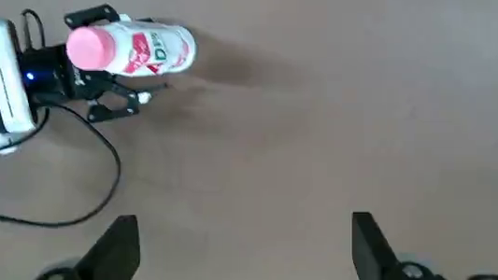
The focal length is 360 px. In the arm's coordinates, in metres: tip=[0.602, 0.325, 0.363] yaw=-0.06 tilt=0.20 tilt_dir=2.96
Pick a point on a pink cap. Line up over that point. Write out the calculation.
Pink cap: pixel (90, 45)
Going straight down, the gripper lands at: (313, 104)
Offset right in the image ≈ -0.186 m
Offset up in the image ≈ 0.080 m
Image right, in the arm's axes = (cos(yaw), sin(yaw)) = (cos(-0.06), sin(-0.06)) = (0.998, -0.060)
Image up, in the arm's axes = (-sin(yaw), cos(yaw)) = (0.060, 0.998)
Move = offset right × image right + offset up × image up = -0.186 × (0.998, -0.060) + 0.080 × (0.060, 0.998) = (-0.181, 0.091) m
Target = tip + move = (0.602, 0.325) + (-0.181, 0.091) = (0.421, 0.416) m
Length of the move = √((-0.181)² + 0.091²) = 0.203 m
Lined up already (within 0.02 m)? 0.203 ≥ 0.02, so no
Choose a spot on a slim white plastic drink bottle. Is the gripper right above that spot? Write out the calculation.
Slim white plastic drink bottle: pixel (124, 48)
Going straight down, the gripper lands at: (313, 104)
Offset right in the image ≈ -0.165 m
Offset up in the image ≈ 0.078 m
Image right, in the arm's axes = (cos(yaw), sin(yaw)) = (cos(-0.06), sin(-0.06)) = (0.998, -0.060)
Image up, in the arm's axes = (-sin(yaw), cos(yaw)) = (0.060, 0.998)
Move = offset right × image right + offset up × image up = -0.165 × (0.998, -0.060) + 0.078 × (0.060, 0.998) = (-0.160, 0.088) m
Target = tip + move = (0.602, 0.325) + (-0.160, 0.088) = (0.442, 0.413) m
Length of the move = √((-0.160)² + 0.088²) = 0.183 m
Lined up (within 0.02 m)? 0.183 ≥ 0.02, so no
